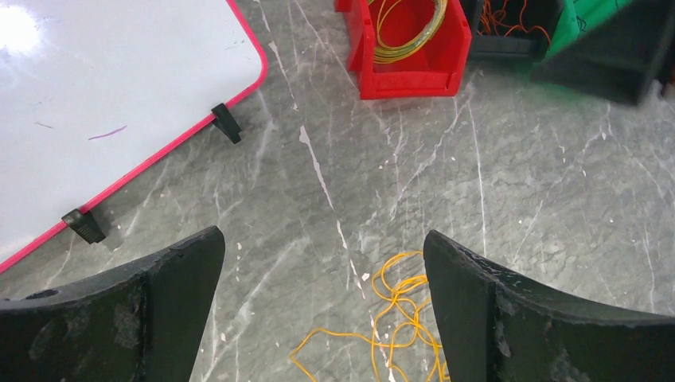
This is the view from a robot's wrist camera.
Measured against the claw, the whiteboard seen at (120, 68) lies left.
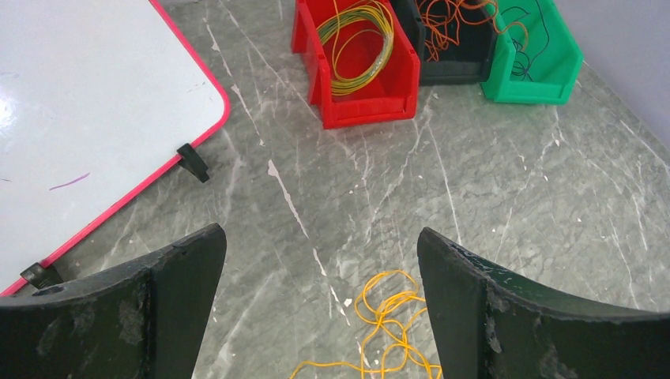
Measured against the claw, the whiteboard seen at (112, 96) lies left.
